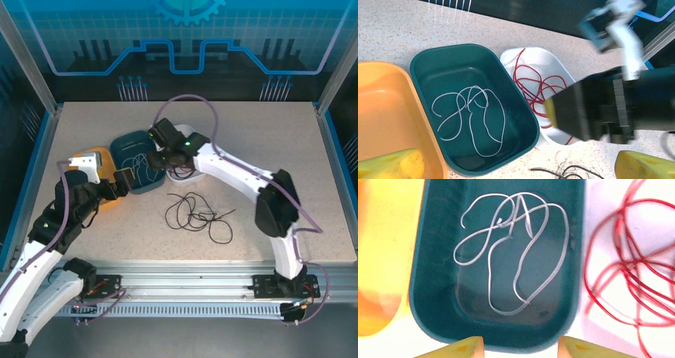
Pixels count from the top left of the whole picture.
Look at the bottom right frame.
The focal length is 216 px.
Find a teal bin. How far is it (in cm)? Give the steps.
Pixel: (429, 293)
Edges: (416, 235), (581, 244)
Span in the image = sqrt((581 - 416)^2 + (244 - 235)^2) = 165 px
Real span ≈ 16.3 cm
Depth = focal length * real span / span in the image = 216 * 16.3 / 165 = 21.3 cm
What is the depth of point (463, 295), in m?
0.265
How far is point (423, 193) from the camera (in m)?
0.229
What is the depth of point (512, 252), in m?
0.260
